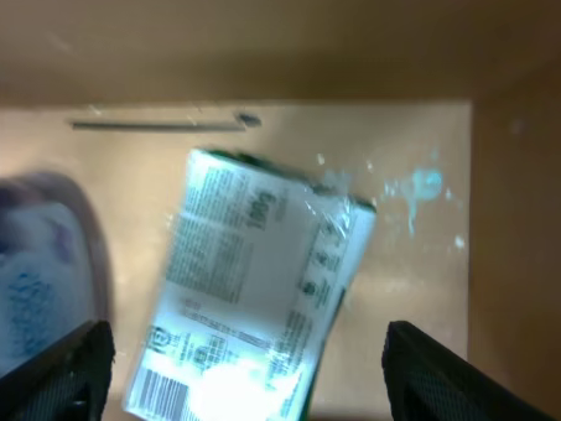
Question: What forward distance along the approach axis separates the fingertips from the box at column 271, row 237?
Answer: 1.0 inches from the fingertips.

